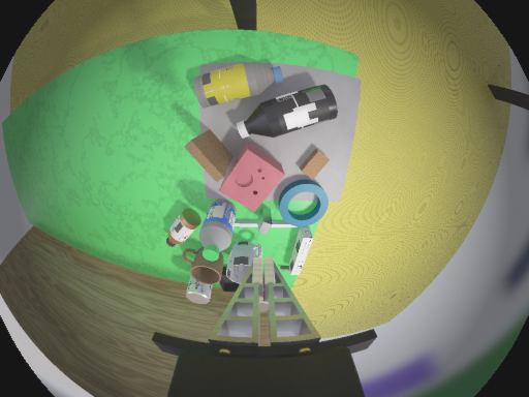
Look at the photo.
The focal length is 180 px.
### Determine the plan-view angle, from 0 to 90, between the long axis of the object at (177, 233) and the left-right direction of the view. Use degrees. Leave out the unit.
45

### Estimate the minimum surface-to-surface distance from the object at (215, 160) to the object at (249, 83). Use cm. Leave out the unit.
4.4

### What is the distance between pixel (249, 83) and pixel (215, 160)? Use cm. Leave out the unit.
13.5

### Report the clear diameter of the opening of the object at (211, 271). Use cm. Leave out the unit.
7.9

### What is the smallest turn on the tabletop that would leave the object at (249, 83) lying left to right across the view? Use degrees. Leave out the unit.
11

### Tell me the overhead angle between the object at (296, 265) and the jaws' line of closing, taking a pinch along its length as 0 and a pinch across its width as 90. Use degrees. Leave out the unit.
84

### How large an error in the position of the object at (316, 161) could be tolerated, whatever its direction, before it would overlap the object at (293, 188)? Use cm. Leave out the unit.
0.8

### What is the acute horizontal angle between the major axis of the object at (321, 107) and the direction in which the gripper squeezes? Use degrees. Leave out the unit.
20

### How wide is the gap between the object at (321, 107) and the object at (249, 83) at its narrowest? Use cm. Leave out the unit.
1.5

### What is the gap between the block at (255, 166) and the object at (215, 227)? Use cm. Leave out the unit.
4.2

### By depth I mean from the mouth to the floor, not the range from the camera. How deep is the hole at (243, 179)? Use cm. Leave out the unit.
0.6

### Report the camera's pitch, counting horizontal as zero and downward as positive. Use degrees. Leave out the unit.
60

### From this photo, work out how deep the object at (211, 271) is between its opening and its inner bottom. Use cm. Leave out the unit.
6.7

